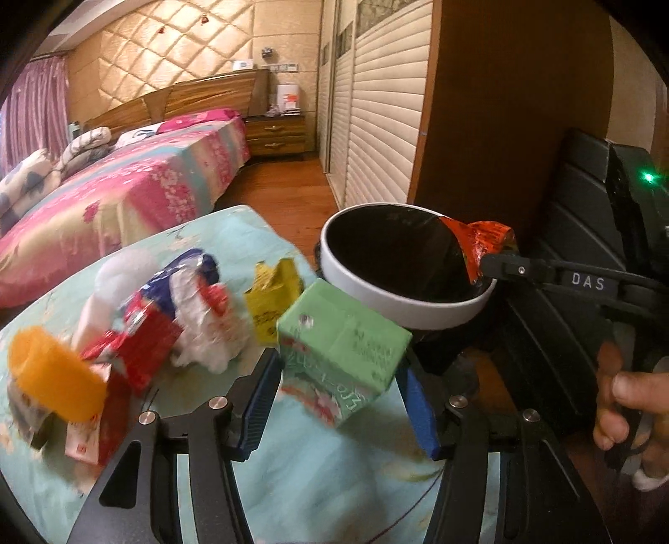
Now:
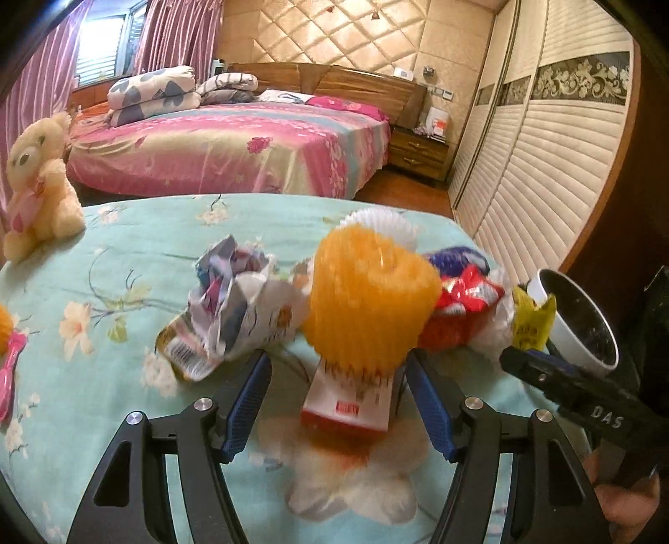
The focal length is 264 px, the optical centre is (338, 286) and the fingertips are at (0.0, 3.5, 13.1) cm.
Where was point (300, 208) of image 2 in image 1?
[104, 269]
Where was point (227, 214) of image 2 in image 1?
[54, 307]
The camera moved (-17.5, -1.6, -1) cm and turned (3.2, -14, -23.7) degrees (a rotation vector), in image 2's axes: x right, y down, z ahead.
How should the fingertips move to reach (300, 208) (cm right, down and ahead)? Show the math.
Match in image 1: (104, 269)
Lens distortion: too large to triangulate
Depth by eye ~ 34.4 cm
Right of the camera ~ -5.1 cm
Down from the camera ~ -10.7 cm
Offset = (right, down, depth) - fingertips = (-5.1, -10.7, 34.4) - (0.0, 3.5, 13.1) = (-5.1, -14.2, 21.3) cm
Would the fingertips close on that exact spot? no
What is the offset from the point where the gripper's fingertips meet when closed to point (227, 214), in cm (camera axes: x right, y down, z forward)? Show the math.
Match in image 1: (54, 307)
Lens distortion: too large to triangulate
Depth by eye ~ 30.7 cm
Right of the camera ~ -14.1 cm
Down from the camera ~ -9.2 cm
Offset = (right, down, depth) - fingertips = (-14.1, -9.2, 30.7) - (0.0, 3.5, 13.1) = (-14.1, -12.7, 17.6) cm
Would the fingertips close on that exact spot? no
